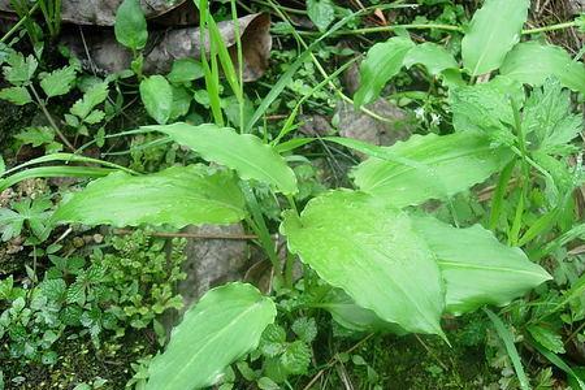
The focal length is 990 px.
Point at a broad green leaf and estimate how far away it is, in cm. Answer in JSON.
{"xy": [156, 199], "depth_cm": 52.3}
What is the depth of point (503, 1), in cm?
65.3
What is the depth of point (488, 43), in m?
0.65
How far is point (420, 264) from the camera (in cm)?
48.0
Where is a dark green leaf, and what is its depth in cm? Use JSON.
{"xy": [369, 258], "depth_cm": 48.6}
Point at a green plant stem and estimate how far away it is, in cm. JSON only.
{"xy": [433, 26], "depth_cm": 71.5}
